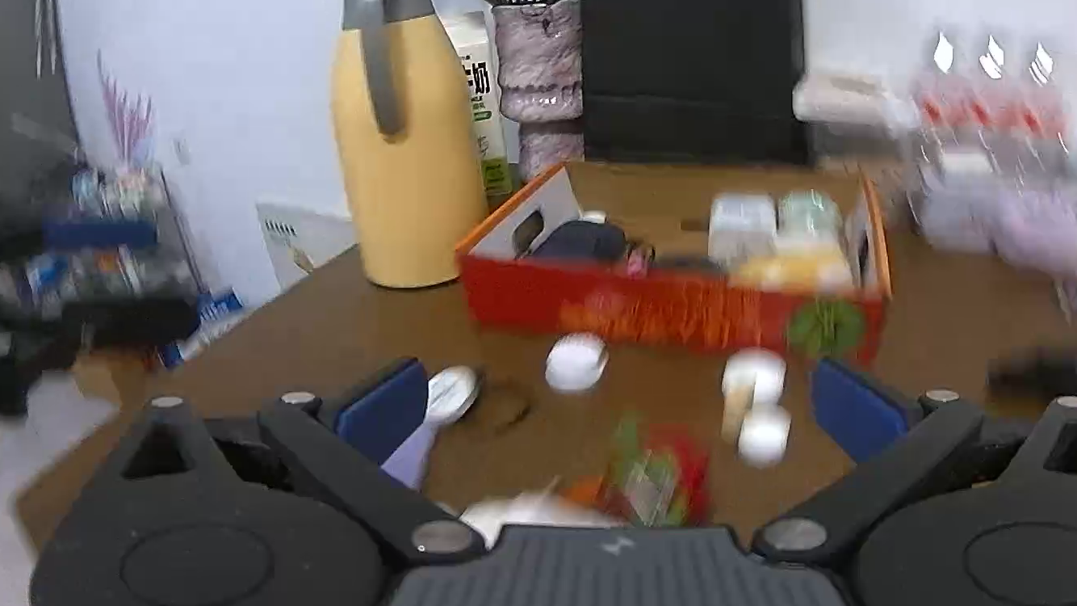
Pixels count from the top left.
**Question:** How far is the white cap seen at (x=762, y=434) from where the picture was taken? Answer in a sentence.
**Answer:** I'd estimate 13.5 in.

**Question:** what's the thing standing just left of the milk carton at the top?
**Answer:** It's a yellow jug with a grey handle.

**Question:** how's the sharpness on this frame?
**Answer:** Poor, noticeable motion blur.

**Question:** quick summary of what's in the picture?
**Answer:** A two-finger gripper with blue pads faces a cluttered brown table holding an open red box, a yellow jug and several small items.

**Question:** Between the dark pouch seen at (x=579, y=240) and the round white lid seen at (x=575, y=361), what's the distance? Tell me briefly.
**Answer:** Close to 6.9 in.

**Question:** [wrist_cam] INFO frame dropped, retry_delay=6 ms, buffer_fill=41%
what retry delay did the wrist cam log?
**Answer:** The retry delay was 6 ms.

**Question:** Tell me: the white lidded tub seen at (x=740, y=220) or the red-and-green wrapped packet seen at (x=655, y=466), which is nearer the camera? Answer in a sentence.
**Answer:** That would be the red-and-green wrapped packet.

